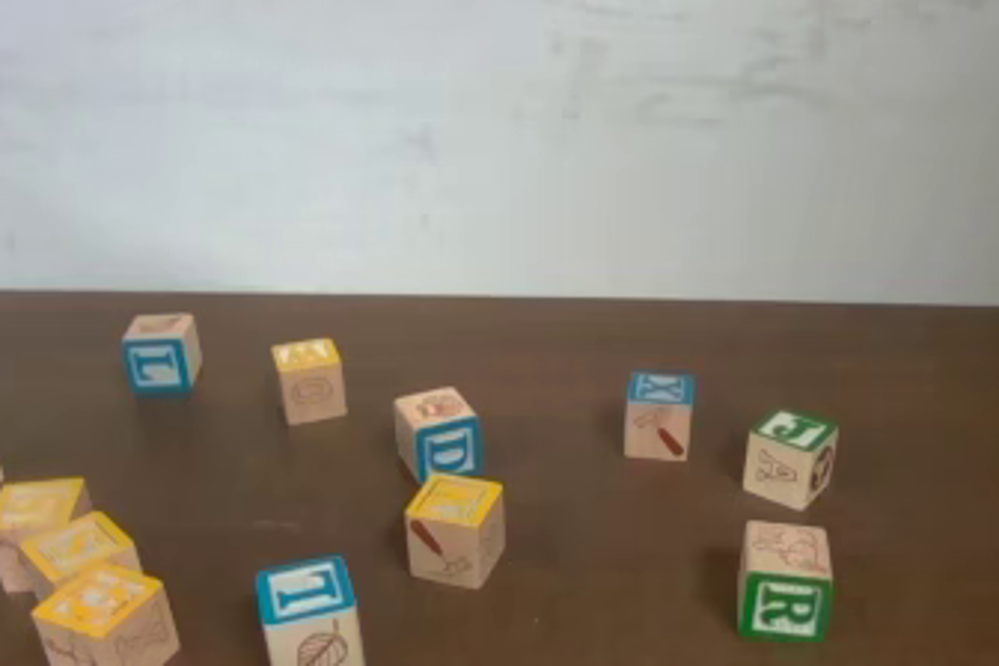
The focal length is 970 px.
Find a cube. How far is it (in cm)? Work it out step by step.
Pixel: (304, 593)
Opposite edges: (267, 632), (354, 614)
Span in the image = √((354 − 267)² + (632 − 614)²) = 89 px
True span ≈ 2.8 cm
Distance = focal length × true span ÷ span in the image = 970 × 2.8 ÷ 89 = 30.5 cm
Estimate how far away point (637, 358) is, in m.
0.555
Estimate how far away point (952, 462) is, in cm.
46.4
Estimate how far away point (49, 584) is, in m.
0.335
